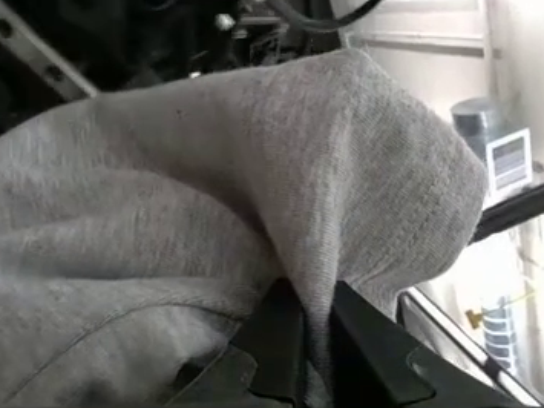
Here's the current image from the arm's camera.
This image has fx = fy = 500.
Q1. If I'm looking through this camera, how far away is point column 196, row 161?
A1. The distance between the camera and point column 196, row 161 comes out to 12.5 cm.

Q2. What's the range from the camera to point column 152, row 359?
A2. The photo places point column 152, row 359 at a depth of 10.5 cm.

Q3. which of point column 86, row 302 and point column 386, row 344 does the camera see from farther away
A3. For point column 86, row 302 versus point column 386, row 344, the deeper object is point column 86, row 302.

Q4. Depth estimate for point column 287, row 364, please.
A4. Looking through the camera, point column 287, row 364 is about 6.8 cm away.

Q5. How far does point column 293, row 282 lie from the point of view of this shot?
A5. Point column 293, row 282 is at a depth of 9.9 cm.

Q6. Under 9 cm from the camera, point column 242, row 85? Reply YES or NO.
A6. NO

